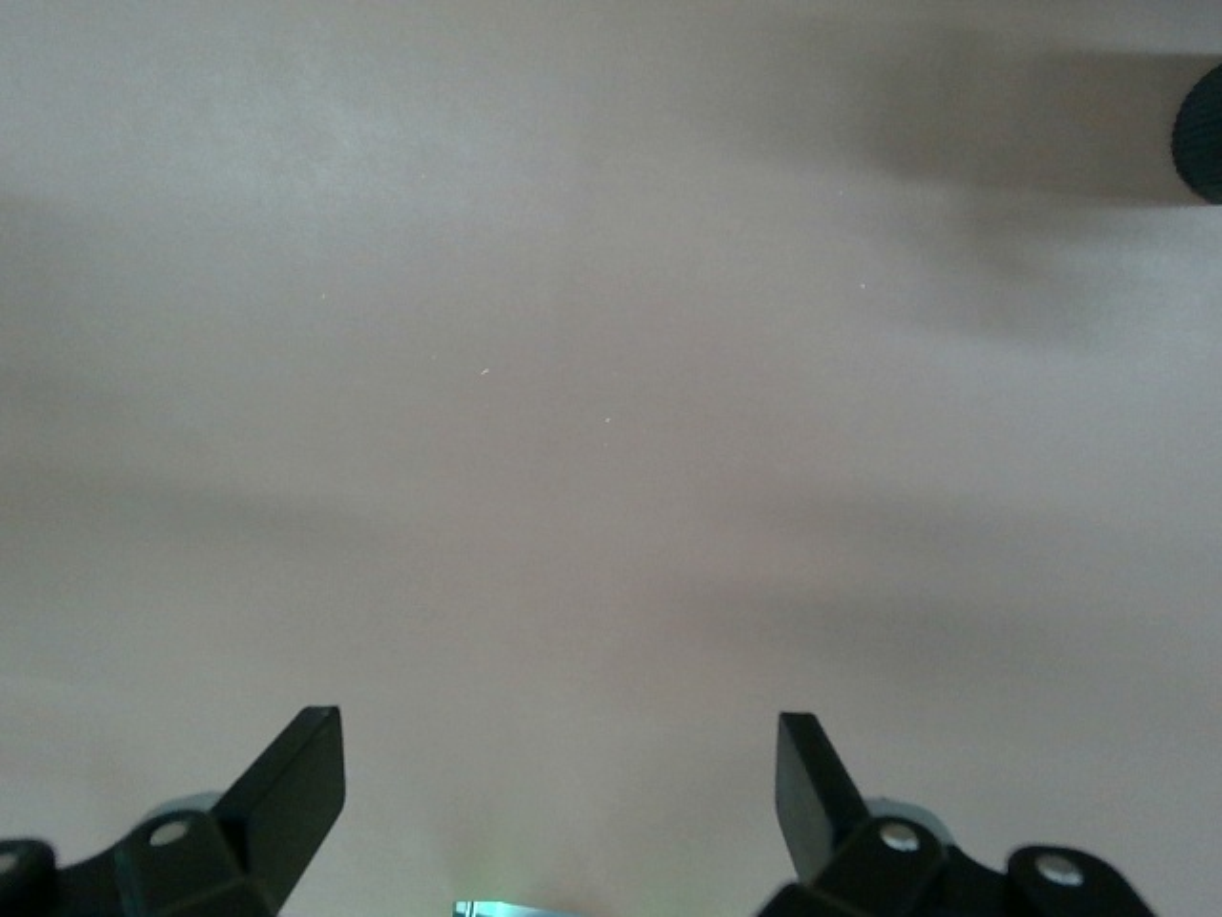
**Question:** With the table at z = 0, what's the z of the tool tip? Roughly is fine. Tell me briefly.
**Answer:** I'd estimate 403 millimeters.

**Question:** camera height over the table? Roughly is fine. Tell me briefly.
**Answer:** The camera is at 550 millimeters.

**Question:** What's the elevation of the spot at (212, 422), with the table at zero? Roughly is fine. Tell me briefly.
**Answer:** It's 0 millimeters up.

